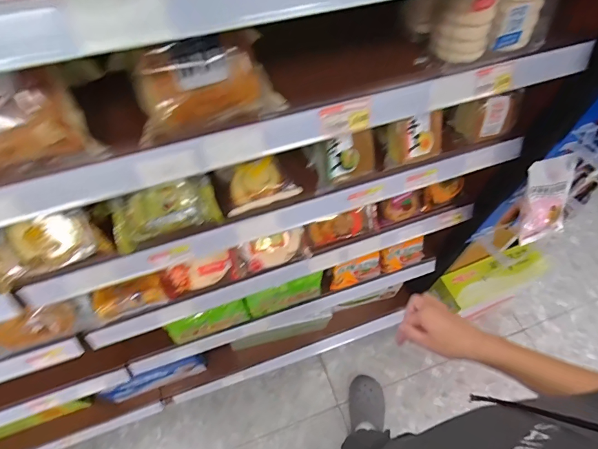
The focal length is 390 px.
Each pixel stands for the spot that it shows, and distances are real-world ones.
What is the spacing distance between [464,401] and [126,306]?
1252 mm

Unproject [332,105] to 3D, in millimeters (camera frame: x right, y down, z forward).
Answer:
(41, -145, 477)

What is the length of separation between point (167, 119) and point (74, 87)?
0.122 metres

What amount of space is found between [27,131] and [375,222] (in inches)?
26.66

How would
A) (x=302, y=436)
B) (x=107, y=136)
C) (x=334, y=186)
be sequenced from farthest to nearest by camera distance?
(x=302, y=436)
(x=334, y=186)
(x=107, y=136)

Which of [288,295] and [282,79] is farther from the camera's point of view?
[288,295]

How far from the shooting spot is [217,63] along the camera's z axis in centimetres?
40.0

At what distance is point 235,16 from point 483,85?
0.382 meters

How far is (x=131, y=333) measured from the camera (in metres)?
0.804

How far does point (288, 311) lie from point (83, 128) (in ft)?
2.627

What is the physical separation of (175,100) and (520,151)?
683mm

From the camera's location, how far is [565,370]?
0.478 metres

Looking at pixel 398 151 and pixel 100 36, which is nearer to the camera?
pixel 100 36

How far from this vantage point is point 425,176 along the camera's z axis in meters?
0.714

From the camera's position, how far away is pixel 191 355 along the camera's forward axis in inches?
42.17

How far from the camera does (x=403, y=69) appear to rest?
51.9cm

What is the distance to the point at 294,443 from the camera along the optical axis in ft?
4.377

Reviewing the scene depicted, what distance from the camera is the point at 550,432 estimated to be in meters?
0.248

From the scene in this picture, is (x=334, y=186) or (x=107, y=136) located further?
(x=334, y=186)

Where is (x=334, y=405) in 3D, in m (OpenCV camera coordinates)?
(0.128, 0.654, 1.409)

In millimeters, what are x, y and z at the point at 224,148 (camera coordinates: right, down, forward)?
(-88, -91, 465)

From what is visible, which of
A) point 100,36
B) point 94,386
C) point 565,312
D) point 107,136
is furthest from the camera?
point 565,312

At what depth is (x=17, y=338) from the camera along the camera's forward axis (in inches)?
26.81
